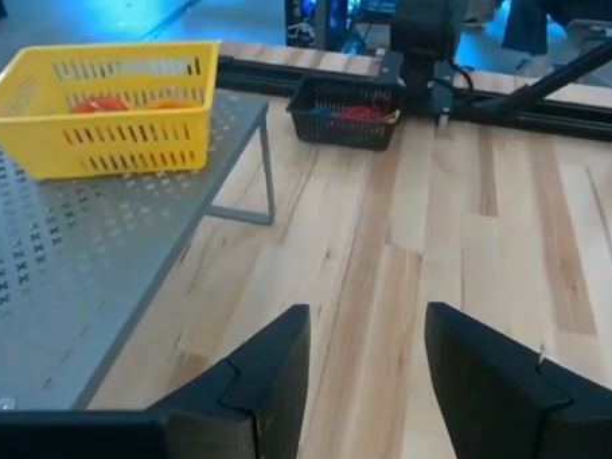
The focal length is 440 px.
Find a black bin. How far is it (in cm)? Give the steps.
Location: (328, 98)
Endpoints: (288, 104), (398, 118)
Size in the image = sqrt((398 - 288)^2 + (118 - 104)^2) = 111 px
Real size ≈ 17.2 cm
Distance = focal length * real size / size in the image = 440 * 17.2 / 111 = 68.2 cm
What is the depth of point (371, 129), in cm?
59.7
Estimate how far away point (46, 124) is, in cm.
27.9
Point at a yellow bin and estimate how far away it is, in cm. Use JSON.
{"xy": [66, 146], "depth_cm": 29.6}
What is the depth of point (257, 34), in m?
3.028
